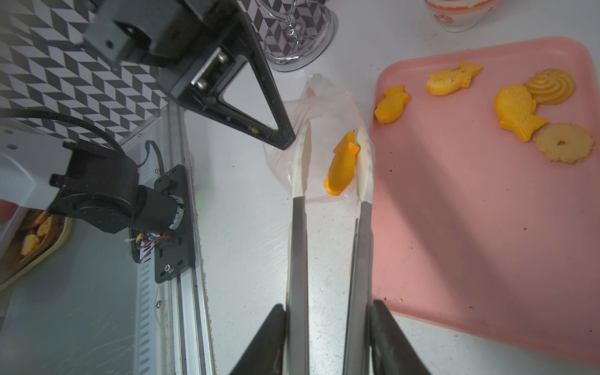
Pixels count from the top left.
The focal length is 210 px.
1. how far do I still have to push forward to be even with the cookie at (563, 136)
[millimetres]
About 149 millimeters.
2. How far off is the pink tray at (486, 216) from whoever took this picture, in millimetres?
Around 209 millimeters.
3. To aim straight at the cookie at (563, 136), how far up or down in the gripper's frame should the gripper travel, in millimetres?
Just 46 millimeters up.
4. Could you work out how far sideways the hand must move to line up with the cookie at (563, 136), in millimetres?
For the cookie at (563, 136): 243 millimeters right.
5. Sideways distance, fingertips to the pink tray, in millimetres?
168 millimeters right.
